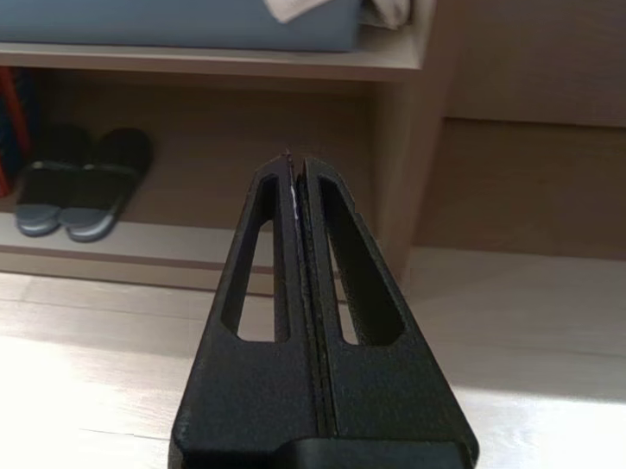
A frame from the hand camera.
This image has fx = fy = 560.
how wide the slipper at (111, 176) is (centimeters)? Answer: 10.0 cm.
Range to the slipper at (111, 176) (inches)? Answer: 38.6 in.
